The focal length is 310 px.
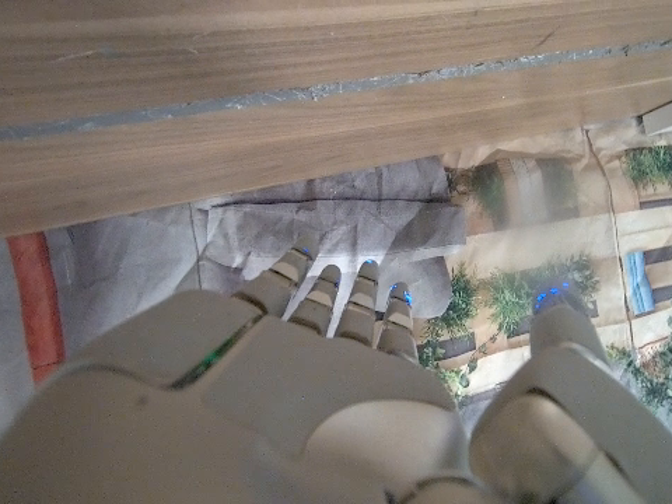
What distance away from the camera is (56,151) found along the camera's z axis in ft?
0.922

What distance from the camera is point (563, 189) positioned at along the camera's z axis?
56.2 centimetres

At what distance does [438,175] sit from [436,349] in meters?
0.283

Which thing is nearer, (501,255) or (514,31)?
(514,31)

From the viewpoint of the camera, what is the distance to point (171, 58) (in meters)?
0.204

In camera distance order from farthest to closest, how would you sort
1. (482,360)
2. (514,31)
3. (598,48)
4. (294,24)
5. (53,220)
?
1. (482,360)
2. (53,220)
3. (598,48)
4. (514,31)
5. (294,24)

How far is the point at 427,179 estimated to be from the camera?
1.785 ft

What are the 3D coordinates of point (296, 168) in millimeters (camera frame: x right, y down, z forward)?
(-52, -107, 449)

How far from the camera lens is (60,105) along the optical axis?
228 millimetres

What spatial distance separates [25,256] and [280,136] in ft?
1.278

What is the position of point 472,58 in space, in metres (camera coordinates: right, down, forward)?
(0.121, -0.157, 0.265)

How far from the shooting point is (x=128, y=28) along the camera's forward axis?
179 millimetres

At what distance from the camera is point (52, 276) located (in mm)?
478

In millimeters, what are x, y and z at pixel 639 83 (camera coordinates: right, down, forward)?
(449, -232, 411)

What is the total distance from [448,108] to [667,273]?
654mm

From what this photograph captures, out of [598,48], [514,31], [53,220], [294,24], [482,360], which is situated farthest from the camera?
[482,360]

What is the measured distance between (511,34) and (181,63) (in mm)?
245

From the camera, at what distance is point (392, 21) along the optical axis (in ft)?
0.672

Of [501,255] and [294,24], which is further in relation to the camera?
[501,255]

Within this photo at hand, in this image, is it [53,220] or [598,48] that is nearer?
[598,48]

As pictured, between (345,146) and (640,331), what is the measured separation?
2.259 ft

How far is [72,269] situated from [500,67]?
58.3 cm

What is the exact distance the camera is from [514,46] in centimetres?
26.0
